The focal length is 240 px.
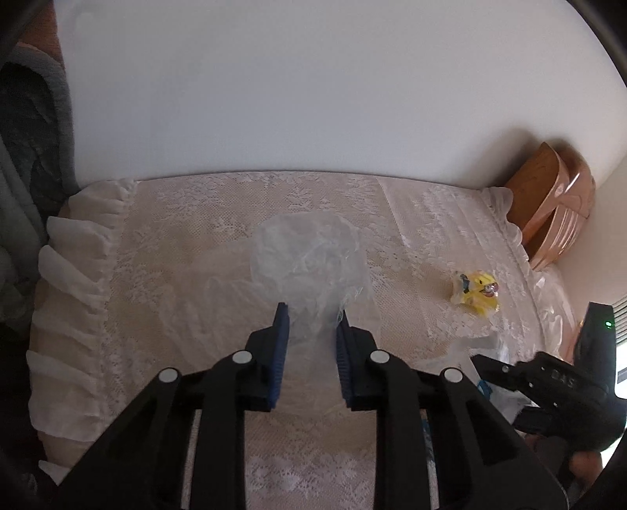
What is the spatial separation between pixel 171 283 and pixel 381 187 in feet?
0.890

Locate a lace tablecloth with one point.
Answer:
[204,243]

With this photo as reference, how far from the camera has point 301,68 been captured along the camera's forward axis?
179 mm

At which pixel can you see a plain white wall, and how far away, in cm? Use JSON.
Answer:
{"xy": [314, 98], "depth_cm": 21.1}

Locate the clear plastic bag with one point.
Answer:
(310, 255)

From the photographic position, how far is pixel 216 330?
0.548 ft

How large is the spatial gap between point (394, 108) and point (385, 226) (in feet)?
0.476

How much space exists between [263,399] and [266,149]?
254 millimetres

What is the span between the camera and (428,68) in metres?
0.186

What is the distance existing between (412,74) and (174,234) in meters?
0.302

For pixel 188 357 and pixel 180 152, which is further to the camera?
pixel 180 152

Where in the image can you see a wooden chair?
(549,204)

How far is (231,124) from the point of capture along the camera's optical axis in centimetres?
21.5

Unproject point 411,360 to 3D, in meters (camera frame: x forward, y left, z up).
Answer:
(0.189, -0.093, -0.094)

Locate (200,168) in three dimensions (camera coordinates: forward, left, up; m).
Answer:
(0.247, 0.126, 0.102)

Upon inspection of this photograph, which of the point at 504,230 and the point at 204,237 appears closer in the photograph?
the point at 204,237

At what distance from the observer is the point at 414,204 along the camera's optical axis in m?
0.303

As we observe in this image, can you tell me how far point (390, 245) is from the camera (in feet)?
0.829

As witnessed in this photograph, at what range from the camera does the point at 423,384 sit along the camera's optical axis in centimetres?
6.6

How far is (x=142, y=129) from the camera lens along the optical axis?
0.594 ft

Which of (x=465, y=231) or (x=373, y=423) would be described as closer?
(x=373, y=423)
